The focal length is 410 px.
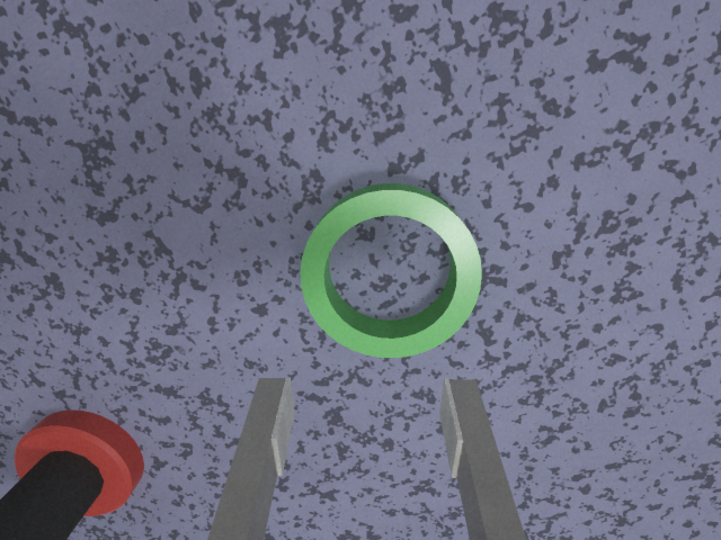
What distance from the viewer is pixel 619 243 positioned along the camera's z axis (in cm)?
24.3

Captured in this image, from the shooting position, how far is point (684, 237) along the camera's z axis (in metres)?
0.239

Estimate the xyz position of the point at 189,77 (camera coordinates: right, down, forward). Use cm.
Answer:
(-9.4, -10.6, 22.3)

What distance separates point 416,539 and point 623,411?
0.195 m

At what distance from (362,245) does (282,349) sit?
0.308ft

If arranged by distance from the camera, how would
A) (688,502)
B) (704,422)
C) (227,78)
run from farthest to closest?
1. (688,502)
2. (704,422)
3. (227,78)

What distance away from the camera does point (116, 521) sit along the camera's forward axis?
1.149 feet

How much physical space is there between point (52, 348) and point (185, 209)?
0.498ft

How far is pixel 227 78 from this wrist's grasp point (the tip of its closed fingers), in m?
0.183

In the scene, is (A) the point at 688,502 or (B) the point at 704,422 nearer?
(B) the point at 704,422

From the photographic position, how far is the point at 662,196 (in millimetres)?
232

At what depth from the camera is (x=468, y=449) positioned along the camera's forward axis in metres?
0.123

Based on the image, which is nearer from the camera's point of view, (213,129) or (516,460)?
(213,129)

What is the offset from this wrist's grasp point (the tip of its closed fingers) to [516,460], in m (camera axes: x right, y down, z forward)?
(0.114, 0.095, 0.150)

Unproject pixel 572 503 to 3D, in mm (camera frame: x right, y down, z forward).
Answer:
(165, 182, 316)

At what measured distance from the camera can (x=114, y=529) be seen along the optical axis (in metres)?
0.354

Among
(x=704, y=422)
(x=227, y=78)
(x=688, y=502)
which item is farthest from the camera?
(x=688, y=502)

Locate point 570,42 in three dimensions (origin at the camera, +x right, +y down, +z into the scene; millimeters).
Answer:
(107, -117, 208)

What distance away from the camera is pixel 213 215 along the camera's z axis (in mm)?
250

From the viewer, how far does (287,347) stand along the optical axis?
0.280 metres

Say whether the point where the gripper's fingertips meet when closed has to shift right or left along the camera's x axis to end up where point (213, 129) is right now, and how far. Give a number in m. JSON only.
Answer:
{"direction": "left", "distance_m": 0.086}

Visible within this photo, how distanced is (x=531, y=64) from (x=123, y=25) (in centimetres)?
21.6

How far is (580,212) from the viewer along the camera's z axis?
23.7 cm

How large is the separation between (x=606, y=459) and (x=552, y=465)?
0.126ft

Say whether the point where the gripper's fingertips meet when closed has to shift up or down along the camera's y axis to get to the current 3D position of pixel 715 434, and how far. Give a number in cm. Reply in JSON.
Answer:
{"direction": "down", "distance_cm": 6.9}

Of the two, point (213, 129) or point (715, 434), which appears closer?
point (213, 129)

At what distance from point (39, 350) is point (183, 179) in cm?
17.4
